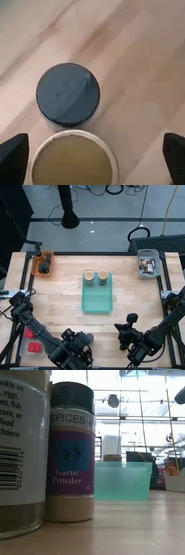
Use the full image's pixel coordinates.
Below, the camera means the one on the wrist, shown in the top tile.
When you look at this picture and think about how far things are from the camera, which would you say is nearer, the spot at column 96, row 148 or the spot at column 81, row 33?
The closer one is the spot at column 96, row 148.
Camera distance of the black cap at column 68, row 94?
156 millimeters or so.
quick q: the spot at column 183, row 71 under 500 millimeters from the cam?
Yes.
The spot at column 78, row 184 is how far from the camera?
I'd estimate 147 millimeters.
